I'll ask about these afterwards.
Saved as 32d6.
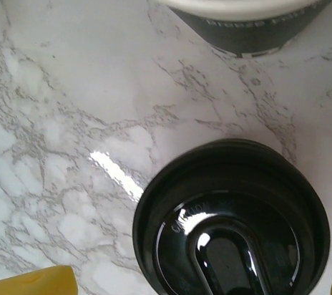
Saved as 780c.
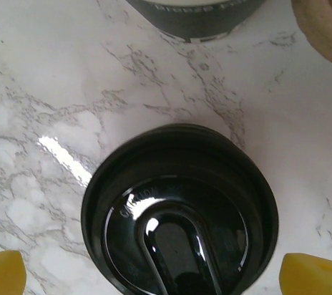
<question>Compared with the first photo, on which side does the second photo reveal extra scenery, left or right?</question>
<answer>right</answer>
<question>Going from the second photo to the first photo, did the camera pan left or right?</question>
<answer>left</answer>
